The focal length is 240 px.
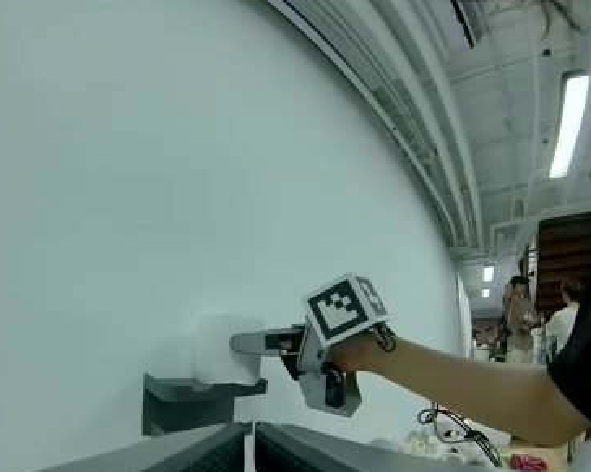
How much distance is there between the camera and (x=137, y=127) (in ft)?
1.236

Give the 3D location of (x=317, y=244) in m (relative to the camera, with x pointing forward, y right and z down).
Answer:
(0.697, 0.061, 0.022)

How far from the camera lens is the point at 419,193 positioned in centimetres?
239.9

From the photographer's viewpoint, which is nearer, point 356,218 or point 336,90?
point 356,218

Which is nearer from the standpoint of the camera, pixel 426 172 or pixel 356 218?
pixel 356 218

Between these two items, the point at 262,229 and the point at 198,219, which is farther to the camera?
the point at 262,229

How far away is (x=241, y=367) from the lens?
0.999 feet

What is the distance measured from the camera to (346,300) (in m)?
0.267

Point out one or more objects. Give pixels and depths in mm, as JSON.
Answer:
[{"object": "roll", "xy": [213, 349], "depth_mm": 305}]

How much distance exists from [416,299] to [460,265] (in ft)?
12.119

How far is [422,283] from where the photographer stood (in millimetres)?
1707

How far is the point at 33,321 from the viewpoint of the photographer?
0.178 meters

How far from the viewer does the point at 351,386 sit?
27.1 cm

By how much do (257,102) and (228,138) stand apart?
0.213 metres

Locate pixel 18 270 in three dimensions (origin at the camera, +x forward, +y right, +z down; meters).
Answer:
(0.184, -0.331, 0.018)

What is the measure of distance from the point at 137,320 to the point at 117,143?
0.291m

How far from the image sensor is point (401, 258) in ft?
4.442

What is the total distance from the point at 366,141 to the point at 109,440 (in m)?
1.575
